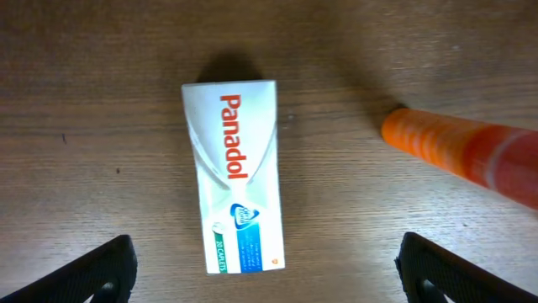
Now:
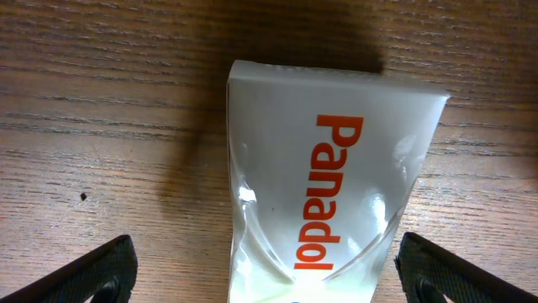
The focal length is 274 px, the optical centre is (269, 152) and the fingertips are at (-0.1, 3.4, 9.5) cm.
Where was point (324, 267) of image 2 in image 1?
[244, 176]
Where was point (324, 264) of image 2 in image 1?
[243, 174]
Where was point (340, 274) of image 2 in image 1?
[253, 180]
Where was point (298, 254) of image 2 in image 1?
[228, 169]
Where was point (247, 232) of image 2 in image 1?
[200, 158]
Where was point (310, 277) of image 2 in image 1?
[238, 183]
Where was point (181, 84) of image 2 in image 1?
[160, 101]
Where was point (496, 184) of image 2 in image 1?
[349, 135]
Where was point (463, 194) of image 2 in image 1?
[331, 144]
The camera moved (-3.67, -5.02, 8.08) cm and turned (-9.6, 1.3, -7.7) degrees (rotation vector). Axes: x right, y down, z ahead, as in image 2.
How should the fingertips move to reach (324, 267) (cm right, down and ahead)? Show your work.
Match in image 1: (244, 176)
Lens distortion: small
Corrected for the turn = (244, 176) rotated by (9.6, -1.3, 7.7) degrees = (238, 126)
Parallax in y = 126 - 267 = -141 px
Pixels from centre = 126 - 152 = -26 px
Depth = (focal length × move down - pixels from centre × move ahead) / parallax = (274 × (-5.02) - (-26) × 8.08) / (-141) = (-1375.48 - (-210.08)) / (-141) = -1165.4 / (-141) = 8.3 cm
Right of the camera = (x - centre x) × depth / focal length = (324 - 269) × 8.3 / 274 = 1.7 cm
Down from the camera = (y - centre y) × depth / focal length = (267 - 152) × 8.3 / 274 = 3.5 cm
Offset = (right, down, depth) - fingertips = (1.7, 3.5, 8.3) - (-0.1, 3.4, 9.5) = (1.8, 0.1, -1.2) cm
Between the fingers? yes
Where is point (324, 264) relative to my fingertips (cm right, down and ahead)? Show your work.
Match in image 1: (243, 174)
Lens distortion: small
Corrected for the turn = (243, 174) rotated by (9.6, -1.3, 7.7) degrees = (237, 124)
Parallax in y = 124 - 264 = -140 px
Pixels from centre = 124 - 152 = -28 px
Depth = (focal length × move down - pixels from centre × move ahead) / parallax = (274 × (-5.02) - (-28) × 8.08) / (-140) = (-1375.48 - (-226.24)) / (-140) = -1149.24 / (-140) = 8.2 cm
Right of the camera = (x - centre x) × depth / focal length = (324 - 269) × 8.2 / 274 = 1.6 cm
Down from the camera = (y - centre y) × depth / focal length = (264 - 152) × 8.2 / 274 = 3.4 cm
Offset = (right, down, depth) - fingertips = (1.6, 3.4, 8.2) - (-0.1, 3.4, 9.5) = (1.7, 0.0, -1.3) cm
Between the fingers? yes
